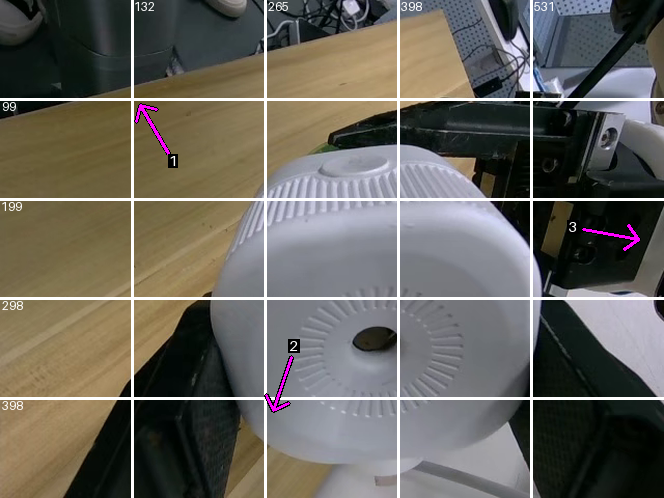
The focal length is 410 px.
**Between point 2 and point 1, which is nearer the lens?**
point 2

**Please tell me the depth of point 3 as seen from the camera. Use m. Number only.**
0.122

